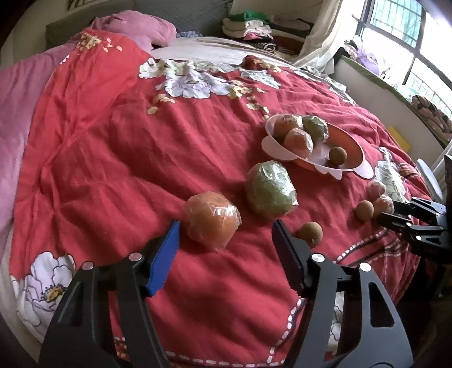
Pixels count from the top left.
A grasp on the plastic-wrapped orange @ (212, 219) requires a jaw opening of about 4 centimeters.
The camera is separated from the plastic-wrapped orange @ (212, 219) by 11 centimeters.
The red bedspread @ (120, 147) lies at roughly 17 centimeters from the camera.
